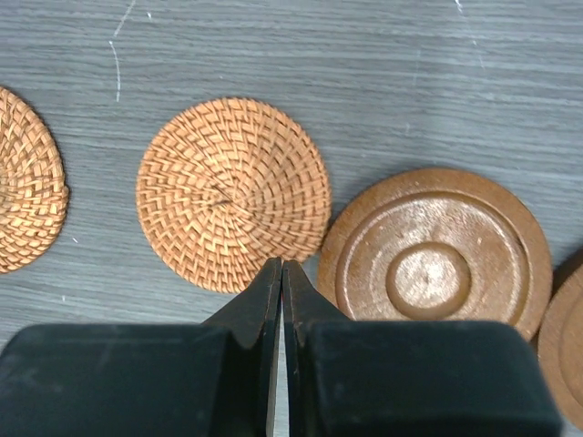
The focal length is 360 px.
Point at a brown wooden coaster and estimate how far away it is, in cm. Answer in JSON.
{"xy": [435, 255], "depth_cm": 17.2}
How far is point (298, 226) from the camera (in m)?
0.177
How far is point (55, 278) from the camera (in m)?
0.201
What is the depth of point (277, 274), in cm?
12.1
